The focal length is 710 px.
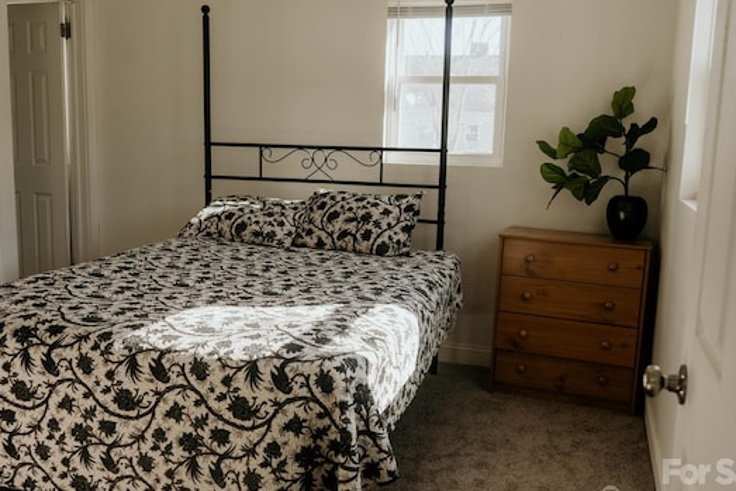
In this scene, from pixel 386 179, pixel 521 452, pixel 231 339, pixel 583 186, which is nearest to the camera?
pixel 231 339

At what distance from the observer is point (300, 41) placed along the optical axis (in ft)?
12.7

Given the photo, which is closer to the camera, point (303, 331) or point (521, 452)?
point (303, 331)

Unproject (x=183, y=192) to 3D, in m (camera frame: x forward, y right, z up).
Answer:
(4.21, -1.10, 0.32)

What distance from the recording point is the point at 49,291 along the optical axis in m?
2.34

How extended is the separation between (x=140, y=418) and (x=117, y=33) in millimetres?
3052

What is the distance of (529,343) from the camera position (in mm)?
3303

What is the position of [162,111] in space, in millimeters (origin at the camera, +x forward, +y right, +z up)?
(4177, -1217, 792)

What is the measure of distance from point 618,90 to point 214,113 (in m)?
2.19

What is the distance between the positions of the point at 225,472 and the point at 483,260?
2281 millimetres

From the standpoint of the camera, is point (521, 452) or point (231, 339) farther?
point (521, 452)

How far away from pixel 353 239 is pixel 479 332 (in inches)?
36.9

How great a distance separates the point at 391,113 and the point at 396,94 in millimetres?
99

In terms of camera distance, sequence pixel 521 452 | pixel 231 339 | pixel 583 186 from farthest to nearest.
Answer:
pixel 583 186
pixel 521 452
pixel 231 339

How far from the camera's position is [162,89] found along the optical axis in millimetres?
4157

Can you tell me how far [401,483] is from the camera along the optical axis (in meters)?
2.49

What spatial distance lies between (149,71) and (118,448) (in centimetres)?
287

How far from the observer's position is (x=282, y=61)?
3919mm

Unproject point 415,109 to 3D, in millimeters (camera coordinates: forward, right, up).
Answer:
(3797, 256, 731)

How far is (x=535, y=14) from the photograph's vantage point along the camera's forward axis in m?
3.50

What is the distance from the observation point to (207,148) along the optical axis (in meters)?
4.01

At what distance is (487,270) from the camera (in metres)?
3.78
